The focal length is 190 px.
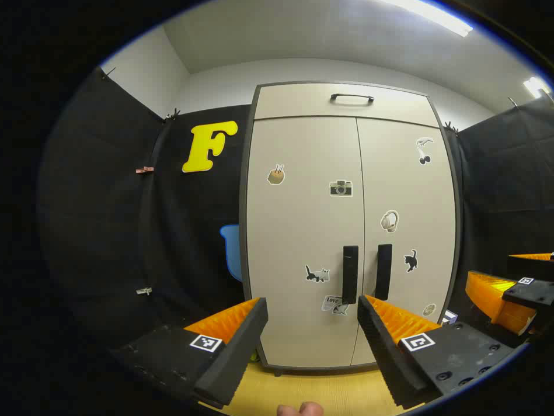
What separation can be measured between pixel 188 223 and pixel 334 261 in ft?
2.40

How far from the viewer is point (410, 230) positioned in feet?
1.09

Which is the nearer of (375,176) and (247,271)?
(375,176)

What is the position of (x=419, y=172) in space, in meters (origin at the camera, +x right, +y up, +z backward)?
(0.329, 0.099, -0.338)

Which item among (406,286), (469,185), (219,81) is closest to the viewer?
(406,286)

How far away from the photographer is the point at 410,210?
0.34 m

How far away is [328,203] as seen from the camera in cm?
37.7

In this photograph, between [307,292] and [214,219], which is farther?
[214,219]

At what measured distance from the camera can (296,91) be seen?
0.42 metres

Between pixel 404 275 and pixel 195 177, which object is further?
pixel 195 177

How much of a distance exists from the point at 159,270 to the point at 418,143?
48.95 inches

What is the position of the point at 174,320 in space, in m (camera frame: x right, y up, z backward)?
(-0.659, -0.737, -0.804)

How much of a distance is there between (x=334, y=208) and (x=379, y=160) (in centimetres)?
16.7

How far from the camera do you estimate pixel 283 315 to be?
37.6 cm

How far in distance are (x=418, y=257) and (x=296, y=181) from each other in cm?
34.5

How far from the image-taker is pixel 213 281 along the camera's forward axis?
81.1cm

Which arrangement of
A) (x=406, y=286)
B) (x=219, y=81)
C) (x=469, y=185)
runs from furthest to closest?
(x=219, y=81) → (x=469, y=185) → (x=406, y=286)

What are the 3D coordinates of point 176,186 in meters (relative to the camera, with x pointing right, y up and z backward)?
(-0.523, 0.127, -0.861)

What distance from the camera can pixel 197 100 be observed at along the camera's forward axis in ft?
3.14

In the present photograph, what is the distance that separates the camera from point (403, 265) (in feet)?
1.08

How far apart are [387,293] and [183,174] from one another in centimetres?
99.1

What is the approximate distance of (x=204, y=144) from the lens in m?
0.88

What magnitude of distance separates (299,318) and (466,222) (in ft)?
3.47
